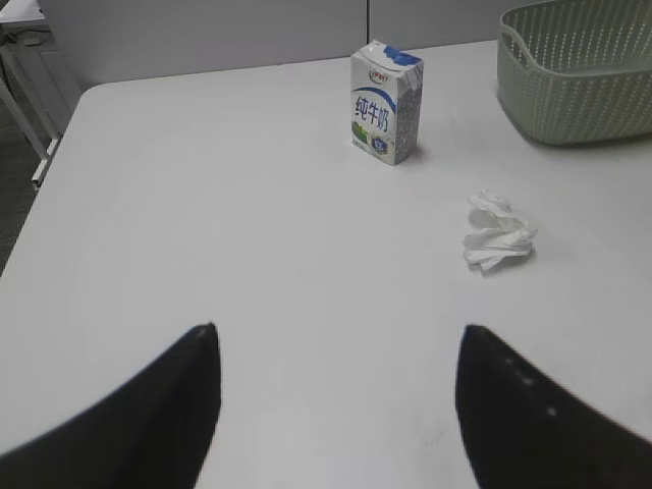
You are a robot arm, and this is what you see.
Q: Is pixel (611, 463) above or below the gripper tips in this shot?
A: Pixel (611, 463) appears below the gripper tips in the shot.
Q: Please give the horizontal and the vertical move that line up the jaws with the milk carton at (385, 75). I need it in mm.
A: That's 48 mm to the right and 38 mm up.
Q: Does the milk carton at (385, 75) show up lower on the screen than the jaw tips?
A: No.
